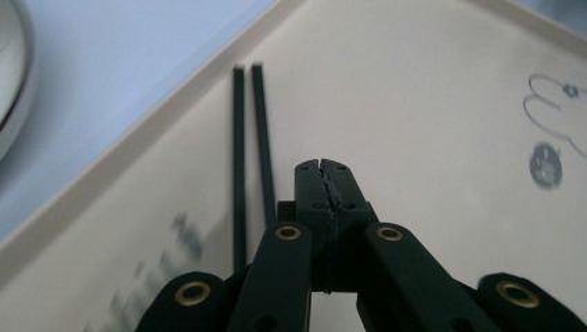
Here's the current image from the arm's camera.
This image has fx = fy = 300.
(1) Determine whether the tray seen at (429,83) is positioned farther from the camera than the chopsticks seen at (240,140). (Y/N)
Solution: Y.
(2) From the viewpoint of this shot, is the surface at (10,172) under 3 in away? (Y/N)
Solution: N.
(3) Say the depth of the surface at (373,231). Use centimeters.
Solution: About 7.0 cm from the camera.
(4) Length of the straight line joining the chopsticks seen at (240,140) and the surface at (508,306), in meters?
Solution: approx 0.124 m
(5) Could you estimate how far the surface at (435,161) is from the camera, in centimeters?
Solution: Estimated at 16.1 cm.
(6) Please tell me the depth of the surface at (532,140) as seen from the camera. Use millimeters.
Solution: Maybe 176 mm.
